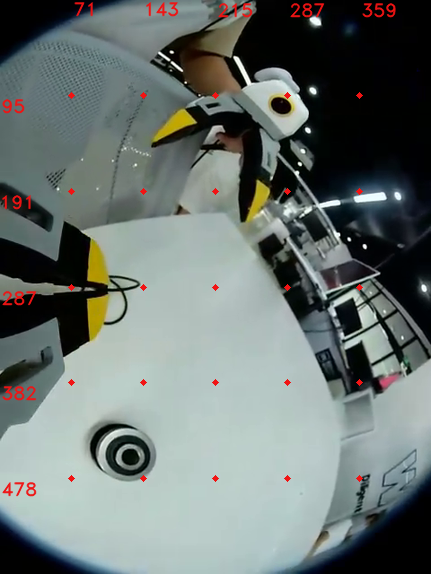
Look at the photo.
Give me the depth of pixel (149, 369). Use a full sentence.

Relative to the camera, pixel (149, 369) sits at a depth of 14.4 centimeters.

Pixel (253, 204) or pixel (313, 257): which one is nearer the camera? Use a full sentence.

Between pixel (253, 204) and pixel (313, 257), the lens is nearest to pixel (253, 204).

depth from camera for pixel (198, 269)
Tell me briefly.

Pixel (198, 269) appears at a camera distance of 27.2 centimeters.

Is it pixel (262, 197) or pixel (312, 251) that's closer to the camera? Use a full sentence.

Weighing pixel (262, 197) against pixel (312, 251) for camera distance, the nearer is pixel (262, 197).

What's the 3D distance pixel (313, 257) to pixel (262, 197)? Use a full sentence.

The direct distance between pixel (313, 257) and pixel (262, 197) works out to 468.9 centimeters.

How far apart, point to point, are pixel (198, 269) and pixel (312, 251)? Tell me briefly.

Between pixel (198, 269) and pixel (312, 251), the distance is 455.5 centimeters.

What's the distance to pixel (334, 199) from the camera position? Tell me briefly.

The scene depth at pixel (334, 199) is 328.2 centimeters.

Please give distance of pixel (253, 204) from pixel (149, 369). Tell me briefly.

From pixel (253, 204) to pixel (149, 369) it is 17.3 centimeters.

